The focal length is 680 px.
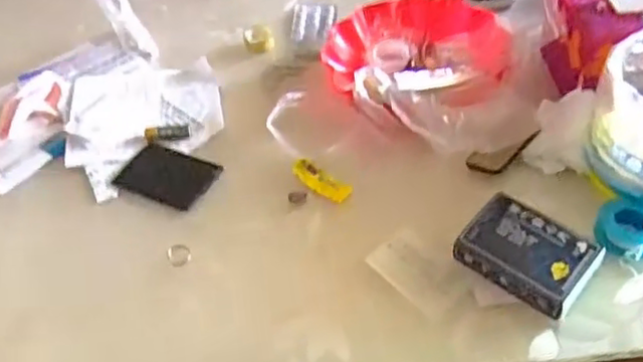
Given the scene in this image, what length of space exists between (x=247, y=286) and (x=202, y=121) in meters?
0.225

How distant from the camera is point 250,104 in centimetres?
76.6

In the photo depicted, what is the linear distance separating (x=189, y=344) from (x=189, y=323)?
20 mm

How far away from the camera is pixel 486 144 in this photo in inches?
25.60

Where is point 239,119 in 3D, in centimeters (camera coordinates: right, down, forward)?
(-9.0, -6.8, 74.4)

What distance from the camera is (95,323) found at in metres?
0.581

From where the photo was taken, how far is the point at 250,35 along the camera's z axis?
83.4 centimetres

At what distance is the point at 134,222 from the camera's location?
65.3cm

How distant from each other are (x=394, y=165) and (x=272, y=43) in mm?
266

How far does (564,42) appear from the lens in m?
0.675

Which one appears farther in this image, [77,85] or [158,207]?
[77,85]

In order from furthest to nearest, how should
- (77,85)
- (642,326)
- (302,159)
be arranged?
1. (77,85)
2. (302,159)
3. (642,326)

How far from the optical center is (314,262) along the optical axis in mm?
605

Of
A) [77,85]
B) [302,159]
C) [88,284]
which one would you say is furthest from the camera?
[77,85]

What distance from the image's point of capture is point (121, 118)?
2.454 feet

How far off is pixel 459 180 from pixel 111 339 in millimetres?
344

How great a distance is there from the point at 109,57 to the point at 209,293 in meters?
0.386

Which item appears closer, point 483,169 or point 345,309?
point 345,309

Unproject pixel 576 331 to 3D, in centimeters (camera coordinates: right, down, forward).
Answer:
(20.1, 11.9, 53.7)

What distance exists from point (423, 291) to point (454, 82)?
223 mm

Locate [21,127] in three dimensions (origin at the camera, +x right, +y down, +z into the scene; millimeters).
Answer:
(-336, -60, 760)

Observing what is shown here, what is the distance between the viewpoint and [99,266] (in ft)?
2.028
